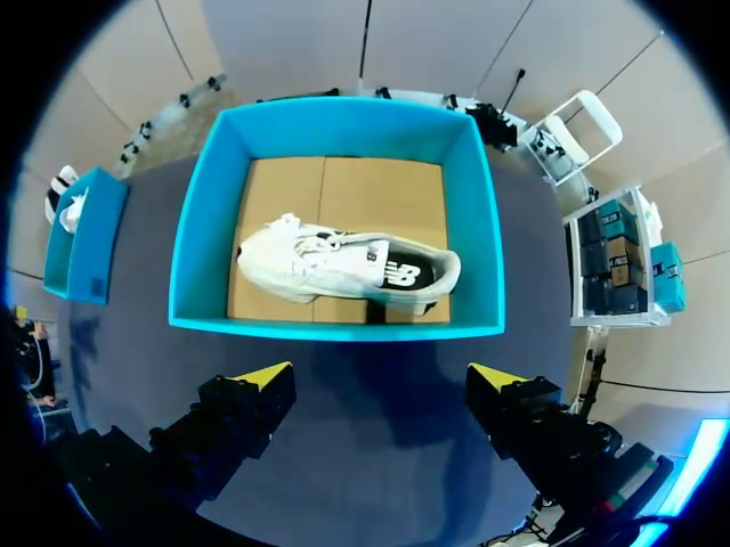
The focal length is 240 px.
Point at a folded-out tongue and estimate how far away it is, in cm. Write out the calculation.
Pixel: (363, 259)
Opposite edges: (330, 256), (384, 264)
Apparent span = sqrt((384 - 330)^2 + (264 - 256)^2) = 55 px
True span: about 6.2 cm
Depth = focal length * true span / apparent span = 240 * 6.2 / 55 = 27.1 cm
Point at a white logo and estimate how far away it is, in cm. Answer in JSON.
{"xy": [404, 274], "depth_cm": 32.0}
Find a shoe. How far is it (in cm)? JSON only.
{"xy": [298, 261], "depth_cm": 26.4}
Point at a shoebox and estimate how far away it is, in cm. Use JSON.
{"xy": [358, 136], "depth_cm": 32.8}
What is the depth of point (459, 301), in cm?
34.1
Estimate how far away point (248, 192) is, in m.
0.349
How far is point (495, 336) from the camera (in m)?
0.377
